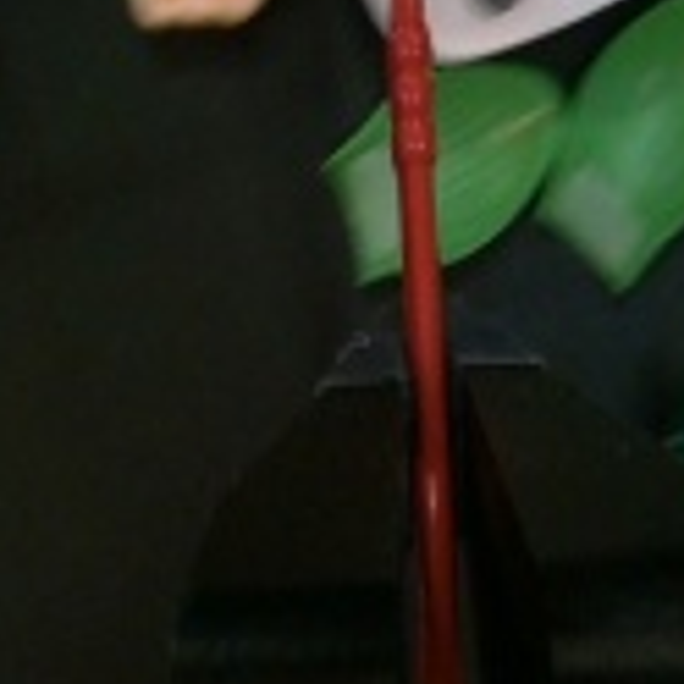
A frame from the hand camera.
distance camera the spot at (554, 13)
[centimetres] about 18.8 centimetres
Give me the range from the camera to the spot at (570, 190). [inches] about 8.1 inches
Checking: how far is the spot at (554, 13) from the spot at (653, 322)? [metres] about 0.065 metres
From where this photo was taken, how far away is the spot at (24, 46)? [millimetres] about 241 millimetres
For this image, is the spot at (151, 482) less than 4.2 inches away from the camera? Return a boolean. false
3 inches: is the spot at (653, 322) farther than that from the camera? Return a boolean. true
